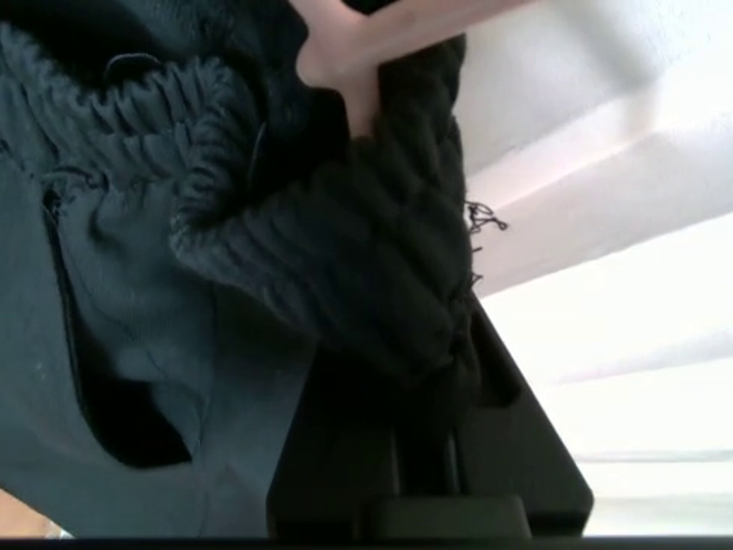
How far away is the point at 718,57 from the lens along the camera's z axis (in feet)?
1.120

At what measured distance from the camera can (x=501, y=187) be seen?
1.659 feet

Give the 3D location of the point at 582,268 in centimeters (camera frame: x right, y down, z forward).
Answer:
(23.7, -0.7, 53.8)

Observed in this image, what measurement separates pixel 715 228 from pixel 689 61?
16.4 centimetres

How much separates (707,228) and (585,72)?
0.188m

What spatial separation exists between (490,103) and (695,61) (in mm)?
153

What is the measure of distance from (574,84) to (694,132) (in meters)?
0.099

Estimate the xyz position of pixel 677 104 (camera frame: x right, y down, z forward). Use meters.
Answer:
(0.240, -0.131, 0.378)

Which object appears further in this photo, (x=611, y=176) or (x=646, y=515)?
(x=646, y=515)

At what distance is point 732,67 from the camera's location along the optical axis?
342 millimetres

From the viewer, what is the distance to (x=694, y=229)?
45.1cm

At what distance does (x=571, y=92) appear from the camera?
1.332 ft

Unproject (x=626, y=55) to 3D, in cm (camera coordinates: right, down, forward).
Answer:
(19.5, -16.4, 36.7)

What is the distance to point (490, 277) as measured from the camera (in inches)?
23.97

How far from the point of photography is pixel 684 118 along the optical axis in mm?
383

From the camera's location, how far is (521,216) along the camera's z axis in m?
0.523

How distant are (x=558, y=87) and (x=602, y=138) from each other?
60mm

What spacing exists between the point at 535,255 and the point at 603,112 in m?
0.186

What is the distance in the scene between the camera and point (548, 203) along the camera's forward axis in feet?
1.632

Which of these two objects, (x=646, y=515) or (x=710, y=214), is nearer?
(x=710, y=214)
